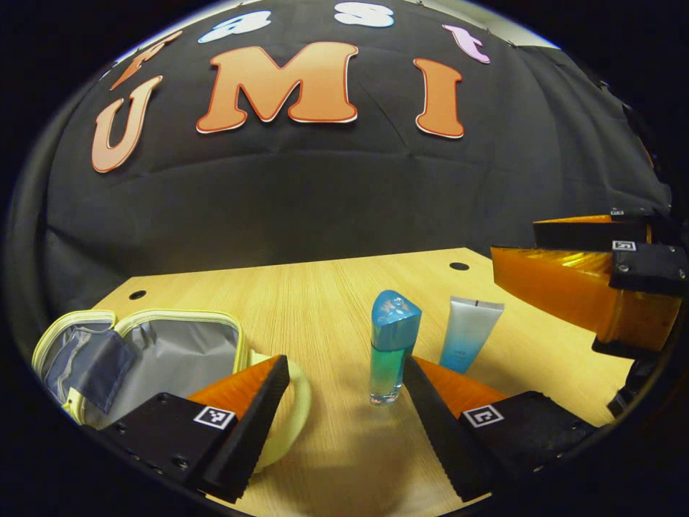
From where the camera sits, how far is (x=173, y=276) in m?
0.575

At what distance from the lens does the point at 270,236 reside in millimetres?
591

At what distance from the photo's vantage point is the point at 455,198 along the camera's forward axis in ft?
2.080

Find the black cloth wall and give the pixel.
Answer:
(318, 194)

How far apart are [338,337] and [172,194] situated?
1.872 feet

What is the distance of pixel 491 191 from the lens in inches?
25.41

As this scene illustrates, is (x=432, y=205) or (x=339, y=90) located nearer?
(x=339, y=90)

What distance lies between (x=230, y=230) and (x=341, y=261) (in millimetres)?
327

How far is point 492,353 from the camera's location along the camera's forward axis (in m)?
0.260

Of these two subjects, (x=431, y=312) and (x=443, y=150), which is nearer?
(x=431, y=312)

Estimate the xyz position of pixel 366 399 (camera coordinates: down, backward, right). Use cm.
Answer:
(18.9, -22.4, 2.6)

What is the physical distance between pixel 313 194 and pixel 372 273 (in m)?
0.271

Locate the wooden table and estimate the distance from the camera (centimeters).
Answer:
[331, 301], 45.8 centimeters

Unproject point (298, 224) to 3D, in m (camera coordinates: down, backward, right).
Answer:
(-0.102, -0.588, -0.119)

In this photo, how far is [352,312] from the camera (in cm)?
41.4

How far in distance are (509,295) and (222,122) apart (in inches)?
31.47

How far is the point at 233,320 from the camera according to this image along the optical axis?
263 millimetres

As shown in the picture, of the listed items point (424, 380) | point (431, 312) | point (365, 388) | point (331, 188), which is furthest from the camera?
point (331, 188)

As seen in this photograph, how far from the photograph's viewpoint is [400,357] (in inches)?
6.41
